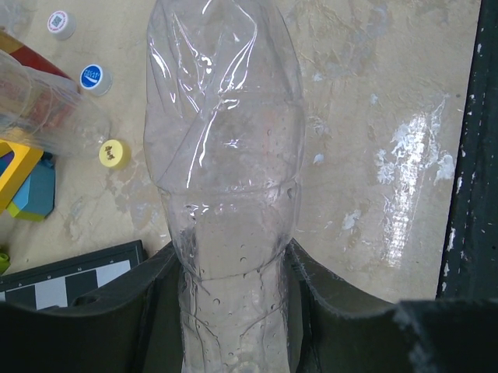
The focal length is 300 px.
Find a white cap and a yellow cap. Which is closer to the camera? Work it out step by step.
White cap: pixel (61, 25), depth ≈ 34.8 cm
Yellow cap: pixel (114, 155), depth ≈ 30.4 cm
Compare the depths: 30.4 < 34.8
Answer: yellow cap
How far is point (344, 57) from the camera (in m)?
0.274
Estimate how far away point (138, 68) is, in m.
0.326
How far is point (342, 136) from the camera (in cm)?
26.5
